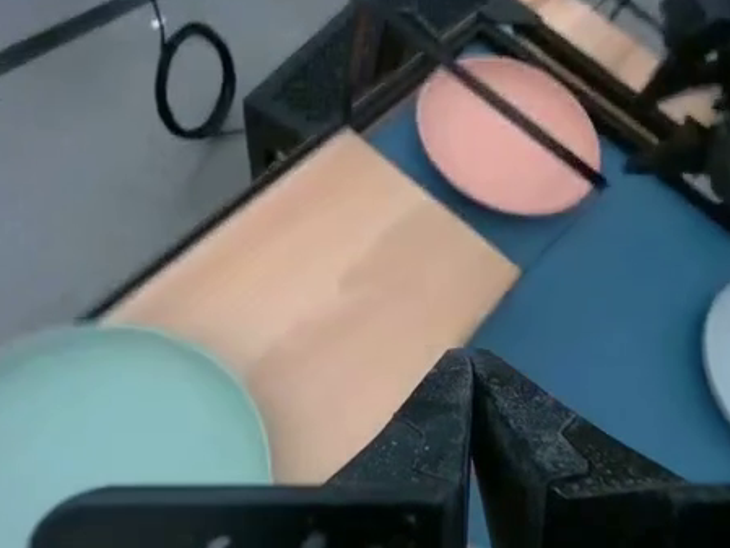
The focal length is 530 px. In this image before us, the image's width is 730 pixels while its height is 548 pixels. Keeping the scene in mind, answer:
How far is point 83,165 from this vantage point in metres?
1.414

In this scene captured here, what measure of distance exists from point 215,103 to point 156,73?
0.239 metres

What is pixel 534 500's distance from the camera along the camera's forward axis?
0.207 feet

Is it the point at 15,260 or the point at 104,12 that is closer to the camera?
the point at 15,260

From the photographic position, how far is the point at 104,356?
34.4 cm

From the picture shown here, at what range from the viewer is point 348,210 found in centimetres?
42.7

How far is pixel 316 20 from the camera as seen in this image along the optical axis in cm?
170.8

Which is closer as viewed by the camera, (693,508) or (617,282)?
(693,508)

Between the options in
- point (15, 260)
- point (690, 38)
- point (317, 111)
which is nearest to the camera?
point (690, 38)

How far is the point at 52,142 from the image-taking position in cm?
142.9

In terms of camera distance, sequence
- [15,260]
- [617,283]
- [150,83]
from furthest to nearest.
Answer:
[150,83]
[15,260]
[617,283]

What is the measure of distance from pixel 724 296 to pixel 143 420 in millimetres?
512

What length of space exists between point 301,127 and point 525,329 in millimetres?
540

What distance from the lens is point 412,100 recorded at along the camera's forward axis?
533 millimetres

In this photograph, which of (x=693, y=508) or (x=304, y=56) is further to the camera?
(x=304, y=56)

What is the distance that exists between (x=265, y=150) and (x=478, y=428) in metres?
0.907

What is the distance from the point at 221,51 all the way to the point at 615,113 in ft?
3.623

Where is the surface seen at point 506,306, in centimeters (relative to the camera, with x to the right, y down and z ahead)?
(12.7, 2.9, 46.1)

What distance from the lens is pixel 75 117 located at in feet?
4.811

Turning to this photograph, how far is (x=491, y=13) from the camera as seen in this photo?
1.919 feet

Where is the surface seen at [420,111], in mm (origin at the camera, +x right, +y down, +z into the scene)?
(54, -156, 504)

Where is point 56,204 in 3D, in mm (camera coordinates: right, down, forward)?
(-740, -169, 1362)

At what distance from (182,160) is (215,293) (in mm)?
1172
